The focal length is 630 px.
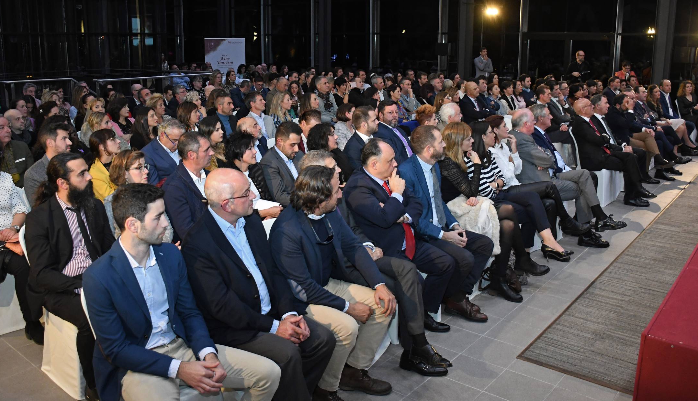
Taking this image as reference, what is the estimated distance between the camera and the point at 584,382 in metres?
3.69

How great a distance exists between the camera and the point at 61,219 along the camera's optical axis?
3401 millimetres

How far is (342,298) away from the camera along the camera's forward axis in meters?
3.46

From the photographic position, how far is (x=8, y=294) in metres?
4.18

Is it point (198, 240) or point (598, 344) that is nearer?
point (198, 240)

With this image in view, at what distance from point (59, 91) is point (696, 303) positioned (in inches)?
305

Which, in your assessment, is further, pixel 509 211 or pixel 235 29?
pixel 235 29

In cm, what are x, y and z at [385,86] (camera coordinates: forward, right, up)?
(1167, 68, 213)

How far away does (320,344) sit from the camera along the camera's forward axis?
3.16m

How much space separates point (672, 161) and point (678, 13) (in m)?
6.26

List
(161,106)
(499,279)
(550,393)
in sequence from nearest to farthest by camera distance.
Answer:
(550,393) → (499,279) → (161,106)

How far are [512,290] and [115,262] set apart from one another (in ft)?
10.6

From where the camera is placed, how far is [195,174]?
438 cm

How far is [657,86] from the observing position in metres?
10.6

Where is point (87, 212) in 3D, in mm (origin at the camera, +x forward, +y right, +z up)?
(3479, -1462, -70)

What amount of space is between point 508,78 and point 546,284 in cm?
1246

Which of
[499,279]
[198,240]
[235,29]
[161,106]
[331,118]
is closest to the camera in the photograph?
[198,240]

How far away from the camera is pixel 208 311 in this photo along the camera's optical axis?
3030 millimetres

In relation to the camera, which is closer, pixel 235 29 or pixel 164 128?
pixel 164 128

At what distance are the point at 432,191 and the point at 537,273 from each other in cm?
142

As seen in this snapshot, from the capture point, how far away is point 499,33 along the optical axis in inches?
660

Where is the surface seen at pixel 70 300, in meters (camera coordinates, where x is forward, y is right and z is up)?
(3.35, -1.50, -0.54)

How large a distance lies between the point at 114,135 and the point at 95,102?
7.37 feet
